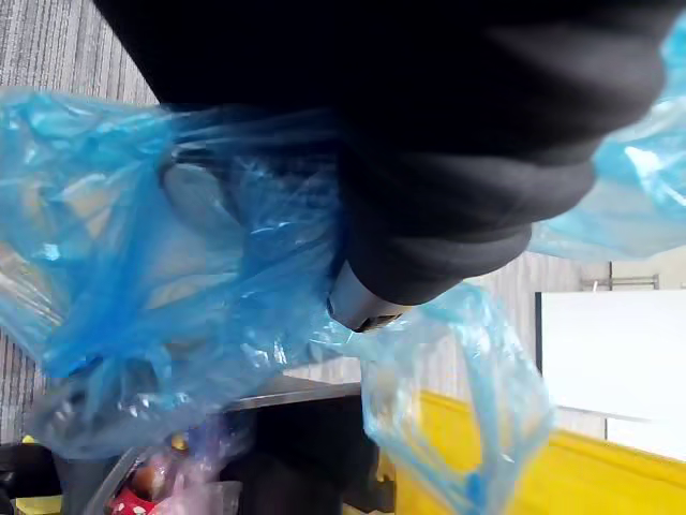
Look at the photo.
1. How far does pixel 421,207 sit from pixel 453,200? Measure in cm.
0.7cm
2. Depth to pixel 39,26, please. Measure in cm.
47.7cm
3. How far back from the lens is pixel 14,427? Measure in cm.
46.7cm
